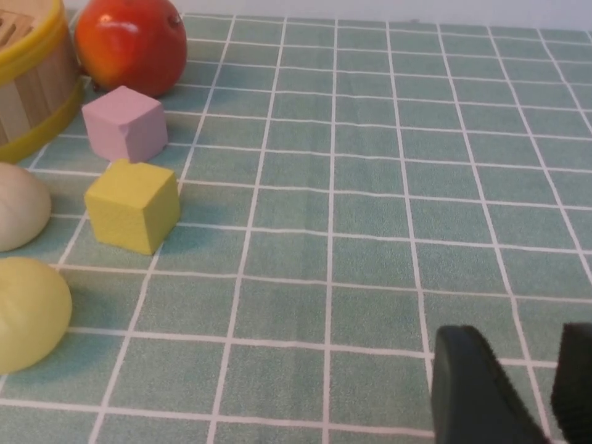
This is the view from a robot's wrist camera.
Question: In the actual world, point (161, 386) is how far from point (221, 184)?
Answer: A string stretched from point (161, 386) to point (221, 184) would measure 14.9 centimeters.

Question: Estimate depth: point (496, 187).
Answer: The scene depth at point (496, 187) is 36.8 centimeters.

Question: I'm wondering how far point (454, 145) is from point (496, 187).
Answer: The real-world distance between point (496, 187) and point (454, 145) is approximately 5.1 centimeters.

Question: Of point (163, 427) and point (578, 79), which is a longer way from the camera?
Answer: Of point (163, 427) and point (578, 79), the one farther from the camera is point (578, 79).

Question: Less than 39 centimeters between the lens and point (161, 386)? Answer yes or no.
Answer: Yes.

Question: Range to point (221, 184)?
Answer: The range from the camera to point (221, 184) is 36.3 centimeters.

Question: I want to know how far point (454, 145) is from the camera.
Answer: The camera sees point (454, 145) at a depth of 40.3 centimeters.

